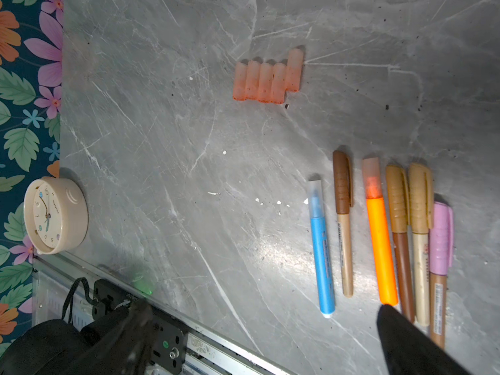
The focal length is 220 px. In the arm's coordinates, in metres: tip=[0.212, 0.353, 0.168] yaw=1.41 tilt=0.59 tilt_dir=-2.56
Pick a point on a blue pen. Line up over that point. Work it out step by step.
Blue pen: at (314, 191)
Where the gripper would land: (320, 238)
Gap right in the picture ≈ -0.006 m
Gap up in the picture ≈ 0.045 m
Picture right, in the arm's axes = (cos(yaw), sin(yaw)) = (cos(1.41), sin(1.41)) = (0.160, 0.987)
Picture up, in the arm's axes = (-sin(yaw), cos(yaw)) = (-0.987, 0.160)
Move = gap right * picture right + gap up * picture up = -0.006 * (0.160, 0.987) + 0.045 * (-0.987, 0.160) = (-0.045, 0.001) m
New position = tip + move = (0.212, 0.353) + (-0.045, 0.001) = (0.167, 0.354) m
Distance to move = sqrt((-0.045)^2 + 0.001^2) = 0.045 m
Lined up already (within 0.02 m)? 0.045 >= 0.02, so no
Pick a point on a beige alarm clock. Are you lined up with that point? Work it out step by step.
Beige alarm clock: at (56, 217)
Where the gripper would land: (320, 238)
Gap right in the picture ≈ -0.426 m
Gap up in the picture ≈ -0.005 m (as if seen from straight overhead; perspective puts the point's pixel above the landing spot)
Picture right, in the arm's axes = (cos(yaw), sin(yaw)) = (cos(1.41), sin(1.41)) = (0.160, 0.987)
Picture up, in the arm's axes = (-sin(yaw), cos(yaw)) = (-0.987, 0.160)
Move = gap right * picture right + gap up * picture up = -0.426 * (0.160, 0.987) + (-0.005) * (-0.987, 0.160) = (-0.063, -0.421) m
New position = tip + move = (0.212, 0.353) + (-0.063, -0.421) = (0.149, -0.068) m
Distance to move = sqrt((-0.063)^2 + (-0.421)^2) = 0.426 m
Lined up (within 0.02 m)? 0.426 >= 0.02, so no
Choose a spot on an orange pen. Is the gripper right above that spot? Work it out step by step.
Orange pen: at (377, 214)
Where the gripper would land: (320, 238)
Gap right in the picture ≈ 0.051 m
Gap up in the picture ≈ 0.025 m
Picture right, in the arm's axes = (cos(yaw), sin(yaw)) = (cos(1.41), sin(1.41)) = (0.160, 0.987)
Picture up, in the arm's axes = (-sin(yaw), cos(yaw)) = (-0.987, 0.160)
Move = gap right * picture right + gap up * picture up = 0.051 * (0.160, 0.987) + 0.025 * (-0.987, 0.160) = (-0.017, 0.054) m
New position = tip + move = (0.212, 0.353) + (-0.017, 0.054) = (0.195, 0.407) m
Distance to move = sqrt((-0.017)^2 + 0.054^2) = 0.057 m
Lined up (within 0.02 m)? 0.057 >= 0.02, so no
